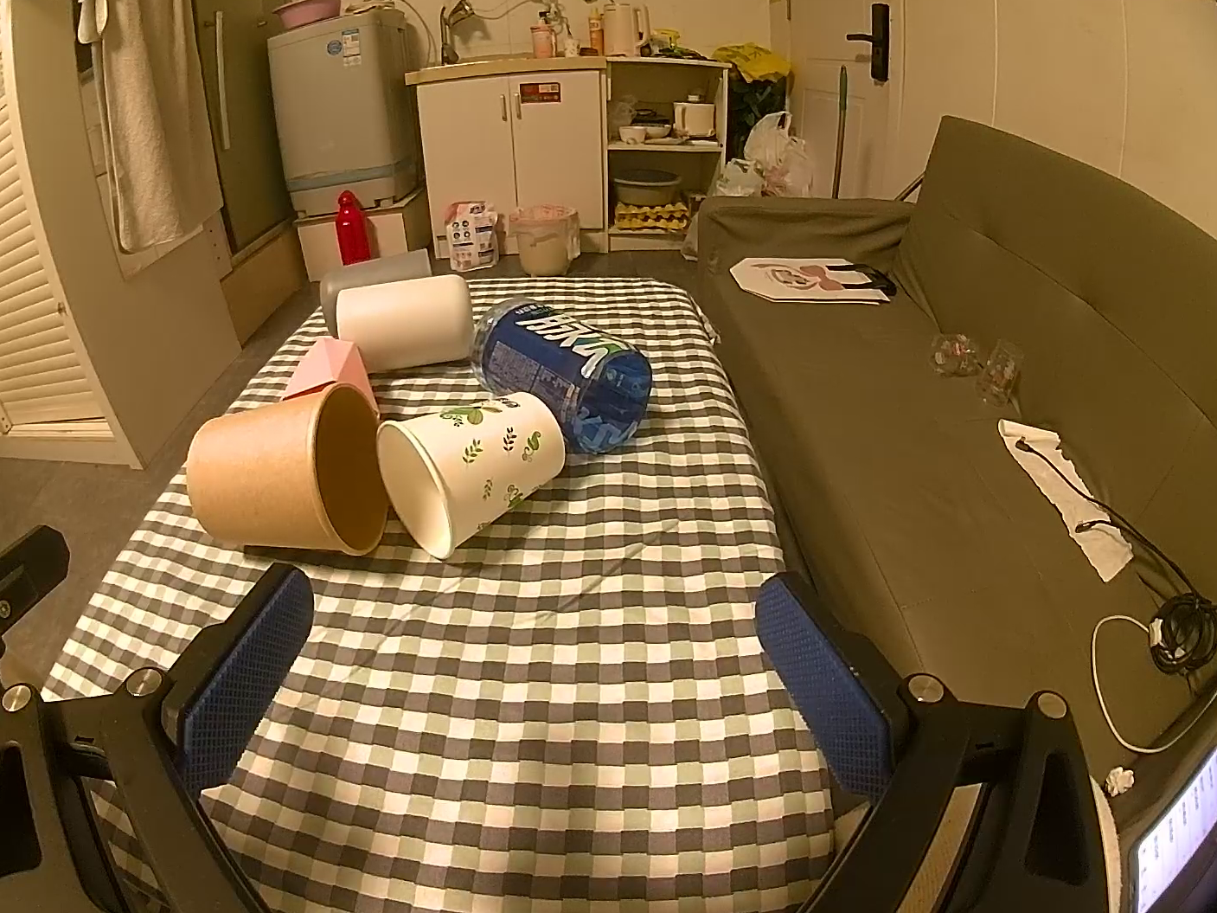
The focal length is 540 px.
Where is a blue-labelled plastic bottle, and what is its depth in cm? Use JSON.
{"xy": [587, 376], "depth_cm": 28.0}
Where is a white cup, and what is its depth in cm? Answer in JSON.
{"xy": [452, 469], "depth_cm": 23.3}
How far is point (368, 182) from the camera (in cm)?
181.5
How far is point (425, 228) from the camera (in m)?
2.09
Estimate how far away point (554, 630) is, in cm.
22.3
